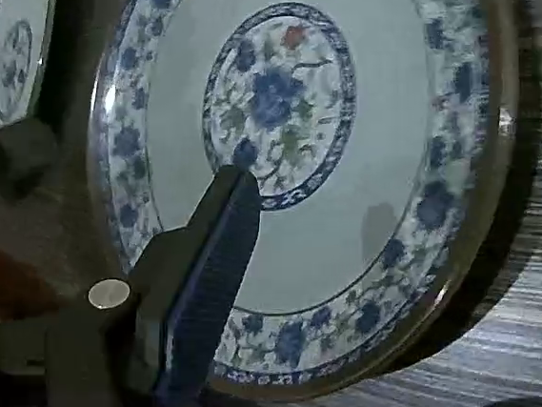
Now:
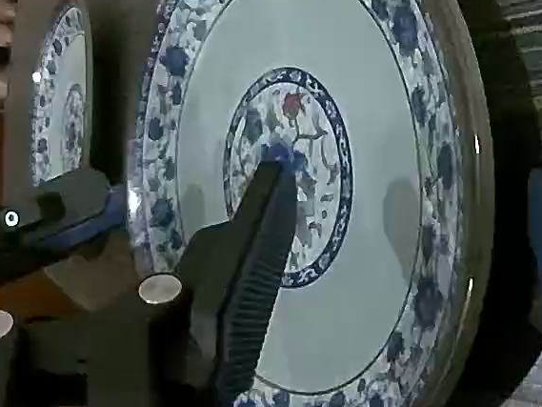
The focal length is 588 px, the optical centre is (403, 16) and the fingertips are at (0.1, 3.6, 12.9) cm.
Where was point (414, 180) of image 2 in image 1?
[424, 100]
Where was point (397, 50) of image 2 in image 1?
out of view
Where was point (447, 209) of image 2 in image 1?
[462, 118]
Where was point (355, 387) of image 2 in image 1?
[344, 300]
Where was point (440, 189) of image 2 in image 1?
[455, 102]
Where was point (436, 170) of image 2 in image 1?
[451, 87]
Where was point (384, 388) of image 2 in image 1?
[380, 294]
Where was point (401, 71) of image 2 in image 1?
[418, 6]
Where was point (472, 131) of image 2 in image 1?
[501, 54]
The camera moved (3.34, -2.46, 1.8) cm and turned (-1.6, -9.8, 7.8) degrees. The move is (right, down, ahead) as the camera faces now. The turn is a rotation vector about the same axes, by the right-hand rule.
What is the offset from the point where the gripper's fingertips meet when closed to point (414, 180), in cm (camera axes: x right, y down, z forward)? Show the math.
Same point in image 1: (424, 100)
Lens distortion: small
With the camera's turn undone = (424, 100) rotated by (1.6, 9.8, -7.8) degrees = (536, 74)
Parallax in x = 536 - 414 = 122 px
Pixels from centre = 536 - 403 = 133 px
Depth = (focal length * move right - pixels from centre * move ahead) / parallax = (588 * 3.34 - 133 * 1.8) / 122 = (1963.92 - 239.4) / 122 = 1724.52 / 122 = 14.1 cm
Right of the camera = (x - centre x) * depth / focal length = (414 - 403) * 14.1 / 588 = 0.3 cm
Down from the camera = (y - centre y) * depth / focal length = (180 - 16) * 14.1 / 588 = 3.9 cm
Offset = (right, down, depth) - fingertips = (0.3, 3.9, 14.1) - (0.1, 3.6, 12.9) = (0.2, 0.3, 1.2) cm
Between the fingers? maybe
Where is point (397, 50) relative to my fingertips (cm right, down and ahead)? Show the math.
Same point in image 1: out of view, so can't triangulate
Depth by eye: about 15.1 cm
Right of the camera = (x - centre x) * depth / focal length = (397 - 403) * 15.1 / 588 = -0.2 cm
Down from the camera = (y - centre y) * depth / focal length = (50 - 16) * 15.1 / 588 = 0.9 cm
Offset = (right, down, depth) - fingertips = (-0.2, 0.9, 15.1) - (0.1, 3.6, 12.9) = (-0.3, -2.7, 2.2) cm
Between the fingers? no
